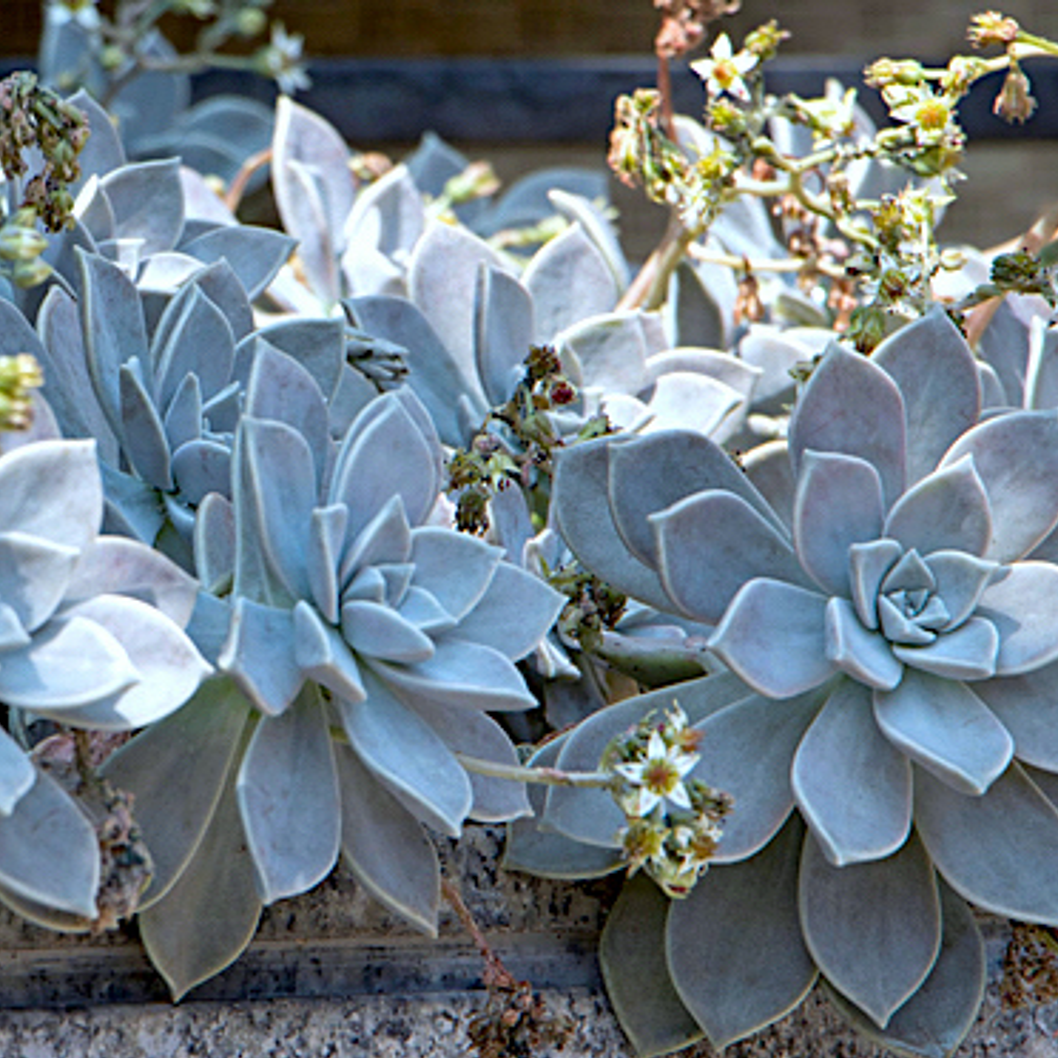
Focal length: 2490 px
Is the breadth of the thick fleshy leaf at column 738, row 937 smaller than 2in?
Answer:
Yes
